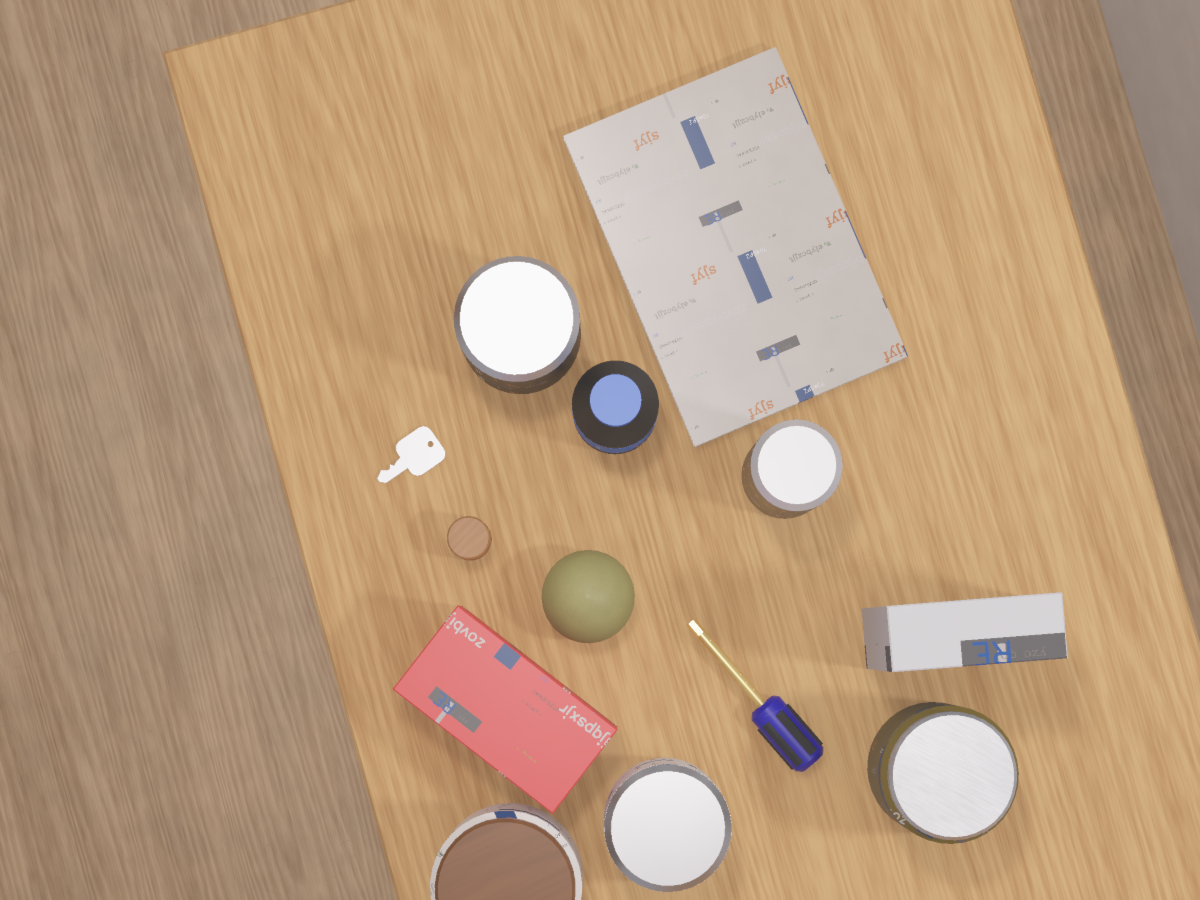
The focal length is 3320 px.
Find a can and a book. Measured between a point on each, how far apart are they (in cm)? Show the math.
Can: at (791, 469), depth ≈ 191.5 cm
Book: at (735, 247), depth ≈ 204.3 cm
Gap in the image plane ≈ 13.8 cm
Depth gap = 204.3 - 191.5 = 12.8 cm
Distance = sqrt(gap in the image plane^2 + depth gap^2) = sqrt(13.8^2 + 12.8^2) = 18.8 cm
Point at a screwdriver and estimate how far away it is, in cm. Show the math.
Location: (770, 713)
Edge pixels: (690, 621), (813, 763)
Apparent size = sqrt((813 - 690)^2 + (763 - 621)^2) = 188 px
Actual size ≈ 11.4 cm
Depth = focal length * actual size / apparent size = 3320 * 11.4 / 188 = 201.3 cm
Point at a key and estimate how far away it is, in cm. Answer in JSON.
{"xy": [415, 454], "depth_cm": 204.6}
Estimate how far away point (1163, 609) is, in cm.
204.4
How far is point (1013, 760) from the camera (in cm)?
191.5
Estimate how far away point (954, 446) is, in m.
2.050
